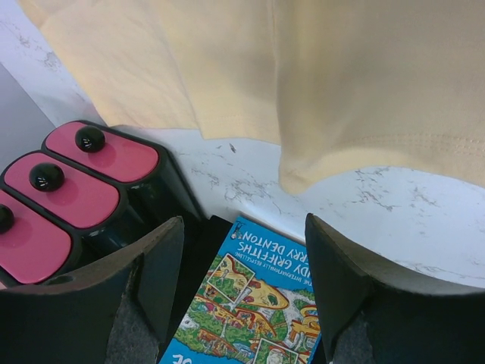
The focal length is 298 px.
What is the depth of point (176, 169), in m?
0.34
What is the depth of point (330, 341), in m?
0.10
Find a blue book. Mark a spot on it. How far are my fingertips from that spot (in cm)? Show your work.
Where the fingertips would meet: at (243, 220), depth ≈ 14.9 cm
Blue book: at (258, 303), depth ≈ 30.5 cm
Forward = object depth - fingertip depth = 30.5 - 14.9 = 15.6 cm
Right of the fingertips ≈ 1.3 cm
Down from the fingertips ≈ 10.5 cm
Total distance = √(forward² + right² + down²) = √(15.6² + 1.3² + 10.5²) = 18.8 cm
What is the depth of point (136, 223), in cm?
30.4
